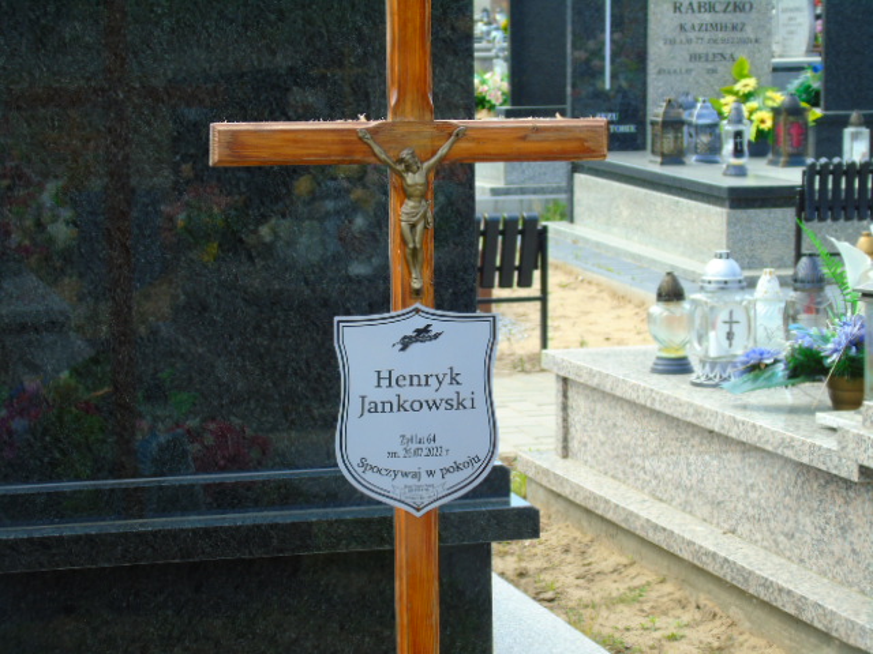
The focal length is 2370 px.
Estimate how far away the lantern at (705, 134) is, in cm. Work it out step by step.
Edges: (703, 97), (706, 163)
Physical size ≈ 32.5 cm
Size in the image = √((706 - 703)² + (163 - 97)²) = 66 px
Depth = focal length × physical size / size in the image = 2370 × 32.5 / 66 = 1167.0 cm
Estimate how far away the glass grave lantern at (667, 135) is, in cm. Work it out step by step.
Edges: (668, 98), (667, 165)
Physical size ≈ 32.8 cm
Size in the image = √((668 - 667)² + (165 - 98)²) = 67 px
Depth = focal length × physical size / size in the image = 2370 × 32.8 / 67 = 1160.2 cm
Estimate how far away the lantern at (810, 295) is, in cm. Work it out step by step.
Edges: (808, 253), (807, 327)
Physical size ≈ 18.5 cm
Size in the image = √((808 - 807)² + (327 - 253)²) = 74 px
Depth = focal length × physical size / size in the image = 2370 × 18.5 / 74 = 592.5 cm
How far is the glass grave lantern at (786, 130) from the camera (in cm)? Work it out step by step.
Edges: (793, 94), (784, 167)
Physical size ≈ 35.4 cm
Size in the image = √((793 - 784)² + (167 - 94)²) = 74 px
Depth = focal length × physical size / size in the image = 2370 × 35.4 / 74 = 1133.8 cm
